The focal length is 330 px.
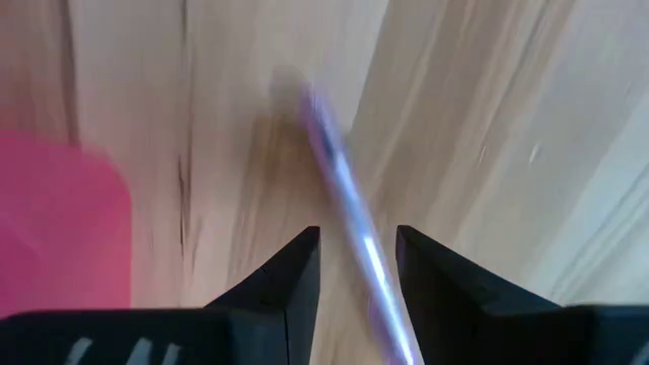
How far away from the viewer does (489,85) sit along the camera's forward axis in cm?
10.5

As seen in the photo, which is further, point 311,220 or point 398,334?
point 398,334

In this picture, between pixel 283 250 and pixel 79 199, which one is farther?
pixel 79 199

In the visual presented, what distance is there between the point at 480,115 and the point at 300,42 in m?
0.062

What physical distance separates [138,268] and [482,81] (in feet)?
0.472

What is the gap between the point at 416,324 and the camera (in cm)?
8.8

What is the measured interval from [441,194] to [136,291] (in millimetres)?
128

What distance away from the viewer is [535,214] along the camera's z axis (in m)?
0.123

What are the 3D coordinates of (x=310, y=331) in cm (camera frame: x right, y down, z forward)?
(-0.5, 3.8, 8.4)

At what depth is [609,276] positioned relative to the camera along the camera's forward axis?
0.135 meters

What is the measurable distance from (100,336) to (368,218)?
9.6 centimetres

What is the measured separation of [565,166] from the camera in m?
0.116

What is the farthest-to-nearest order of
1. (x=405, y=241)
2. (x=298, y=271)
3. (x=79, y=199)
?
1. (x=79, y=199)
2. (x=405, y=241)
3. (x=298, y=271)

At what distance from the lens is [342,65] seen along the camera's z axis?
10.2 centimetres

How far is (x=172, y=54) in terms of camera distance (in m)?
0.100

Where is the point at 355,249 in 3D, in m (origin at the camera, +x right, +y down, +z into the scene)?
(0.009, 0.026, 0.128)

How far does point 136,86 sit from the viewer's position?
4.06 inches

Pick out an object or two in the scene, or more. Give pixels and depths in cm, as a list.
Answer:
- blurred pale-purple pen (345,207): 12.1 cm
